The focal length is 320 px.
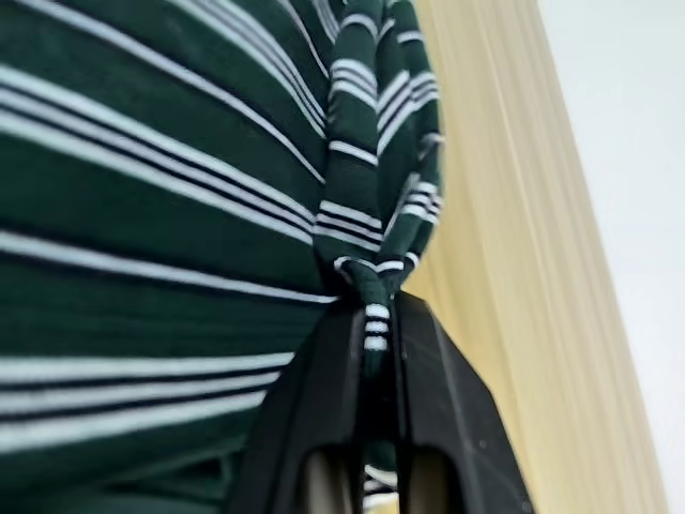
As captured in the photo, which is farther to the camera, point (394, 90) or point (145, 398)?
point (394, 90)

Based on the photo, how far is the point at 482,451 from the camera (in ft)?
0.171

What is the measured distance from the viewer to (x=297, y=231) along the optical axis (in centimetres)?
10.3

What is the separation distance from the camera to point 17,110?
0.080 m

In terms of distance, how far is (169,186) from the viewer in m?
0.089

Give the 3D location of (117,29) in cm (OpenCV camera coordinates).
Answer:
(-6.5, -6.9, 9.0)

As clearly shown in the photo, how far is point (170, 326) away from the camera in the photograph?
91 mm

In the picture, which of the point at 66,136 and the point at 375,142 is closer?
the point at 66,136

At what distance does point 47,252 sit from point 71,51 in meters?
0.055

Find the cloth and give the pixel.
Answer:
(161, 161)

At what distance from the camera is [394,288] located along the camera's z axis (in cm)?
8.4

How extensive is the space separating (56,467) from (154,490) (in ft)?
0.082

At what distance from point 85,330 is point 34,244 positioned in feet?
0.080

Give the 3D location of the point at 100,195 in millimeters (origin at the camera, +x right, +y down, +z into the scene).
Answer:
(-67, -22, 87)

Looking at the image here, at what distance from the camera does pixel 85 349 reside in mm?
83

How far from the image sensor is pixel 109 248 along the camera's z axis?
0.087m

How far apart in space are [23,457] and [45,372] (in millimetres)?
20
